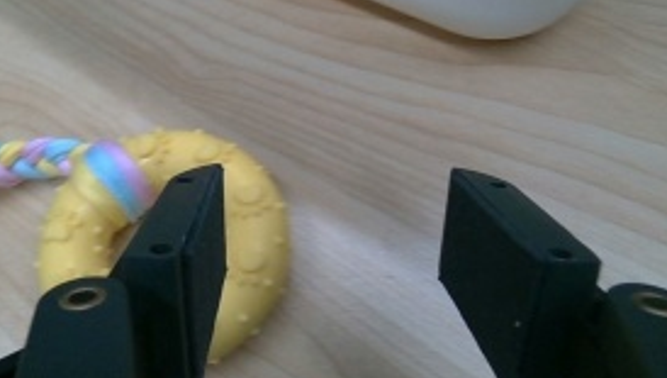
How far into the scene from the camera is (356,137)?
0.174m

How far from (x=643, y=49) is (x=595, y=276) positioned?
0.147 meters

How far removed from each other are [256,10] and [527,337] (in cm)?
16.3

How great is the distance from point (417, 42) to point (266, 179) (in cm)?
8.5

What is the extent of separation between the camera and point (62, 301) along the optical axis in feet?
0.214

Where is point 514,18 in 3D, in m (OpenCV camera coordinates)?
(0.056, -0.053, 0.169)

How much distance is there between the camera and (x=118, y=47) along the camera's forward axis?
0.635ft

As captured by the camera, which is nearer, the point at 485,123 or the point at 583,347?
the point at 583,347

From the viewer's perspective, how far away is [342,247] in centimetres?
15.5

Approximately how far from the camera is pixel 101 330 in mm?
60

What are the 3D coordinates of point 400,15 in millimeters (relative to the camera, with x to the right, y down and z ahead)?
(24, -64, 199)

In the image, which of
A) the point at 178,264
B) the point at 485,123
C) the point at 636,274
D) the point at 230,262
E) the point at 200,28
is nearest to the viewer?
the point at 178,264

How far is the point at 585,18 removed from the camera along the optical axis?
19.8 cm

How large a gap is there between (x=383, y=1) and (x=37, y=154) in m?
0.125

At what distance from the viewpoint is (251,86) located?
0.184 m

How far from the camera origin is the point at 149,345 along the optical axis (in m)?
0.073

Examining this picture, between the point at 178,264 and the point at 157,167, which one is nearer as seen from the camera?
the point at 178,264

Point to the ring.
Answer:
(251, 228)
